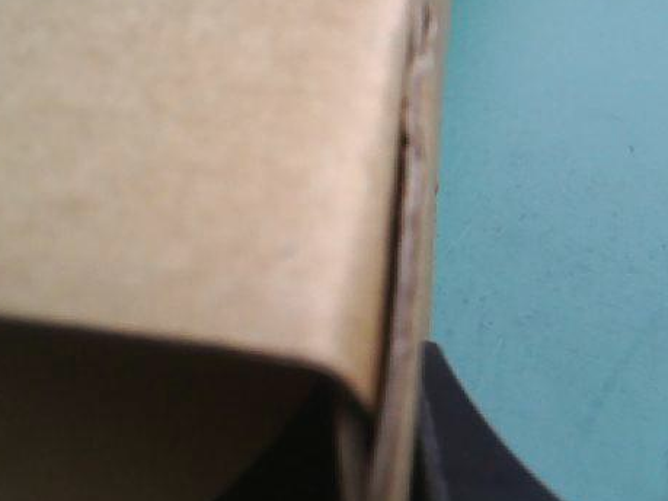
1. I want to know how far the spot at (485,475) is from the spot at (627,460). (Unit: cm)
20.4 cm.
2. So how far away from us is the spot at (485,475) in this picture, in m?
0.080 m.
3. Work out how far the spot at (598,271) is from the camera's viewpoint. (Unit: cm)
30.1 cm.
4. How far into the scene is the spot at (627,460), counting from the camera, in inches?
10.1 in.
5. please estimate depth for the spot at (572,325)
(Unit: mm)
288 mm.
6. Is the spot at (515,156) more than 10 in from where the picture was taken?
Yes.
